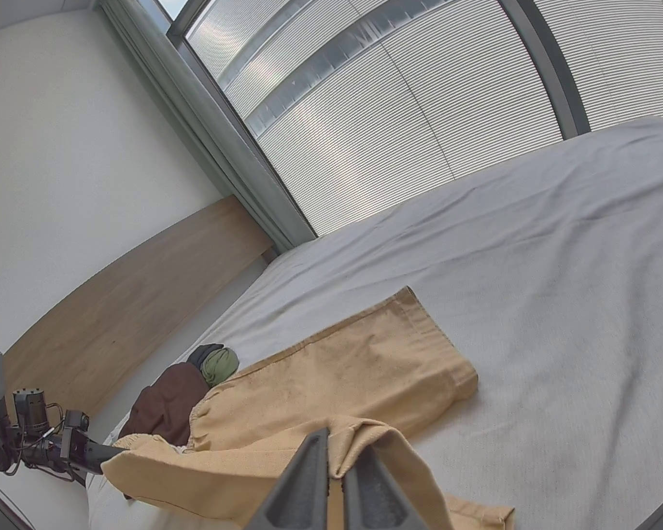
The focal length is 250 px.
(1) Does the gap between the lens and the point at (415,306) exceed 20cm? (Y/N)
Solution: Y.
